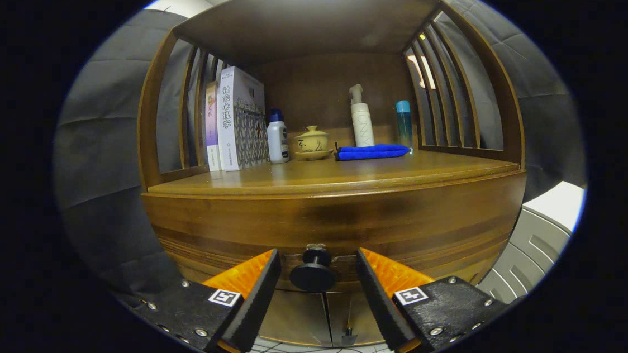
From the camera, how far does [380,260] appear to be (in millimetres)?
118

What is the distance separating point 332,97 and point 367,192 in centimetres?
41.0

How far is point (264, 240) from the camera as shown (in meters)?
0.169

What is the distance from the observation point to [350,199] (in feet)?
0.499

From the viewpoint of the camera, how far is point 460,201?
0.461 feet

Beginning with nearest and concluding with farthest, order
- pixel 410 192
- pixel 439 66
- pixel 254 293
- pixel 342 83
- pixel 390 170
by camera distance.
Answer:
pixel 254 293 < pixel 410 192 < pixel 390 170 < pixel 439 66 < pixel 342 83

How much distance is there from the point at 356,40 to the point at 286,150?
39.6 centimetres

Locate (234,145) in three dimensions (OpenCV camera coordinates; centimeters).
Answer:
(-14.8, -6.7, 31.2)

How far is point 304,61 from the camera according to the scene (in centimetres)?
44.6

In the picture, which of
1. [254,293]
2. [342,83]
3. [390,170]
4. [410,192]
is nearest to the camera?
[254,293]

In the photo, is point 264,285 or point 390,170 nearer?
point 264,285

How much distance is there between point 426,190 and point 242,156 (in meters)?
0.313

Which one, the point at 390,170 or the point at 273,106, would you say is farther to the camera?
the point at 273,106

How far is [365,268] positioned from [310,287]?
5.0 centimetres

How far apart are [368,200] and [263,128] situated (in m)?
0.377

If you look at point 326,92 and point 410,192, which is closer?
point 410,192

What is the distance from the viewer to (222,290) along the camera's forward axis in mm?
68

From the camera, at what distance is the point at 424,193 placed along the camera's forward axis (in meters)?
0.144

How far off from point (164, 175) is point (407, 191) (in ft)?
1.137

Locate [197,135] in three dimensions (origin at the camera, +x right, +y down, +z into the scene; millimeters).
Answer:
(-247, -97, 323)

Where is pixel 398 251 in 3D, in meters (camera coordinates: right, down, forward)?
(0.085, 0.087, 0.155)

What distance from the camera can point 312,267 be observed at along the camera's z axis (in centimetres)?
12.0

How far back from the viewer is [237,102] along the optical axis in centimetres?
31.5
